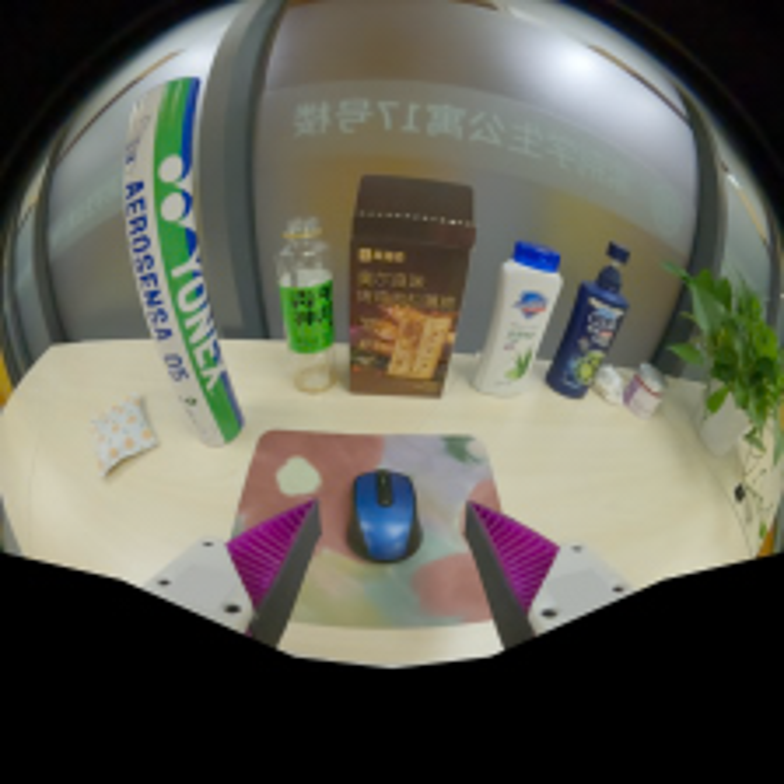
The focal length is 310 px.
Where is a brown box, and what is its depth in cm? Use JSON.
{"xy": [411, 239], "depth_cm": 26.0}
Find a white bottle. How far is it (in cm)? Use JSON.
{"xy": [530, 285], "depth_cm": 29.8}
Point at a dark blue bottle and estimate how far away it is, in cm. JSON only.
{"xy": [600, 309], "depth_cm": 31.4}
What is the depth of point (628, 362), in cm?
59.5
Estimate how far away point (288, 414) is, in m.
0.356
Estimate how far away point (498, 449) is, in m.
0.333
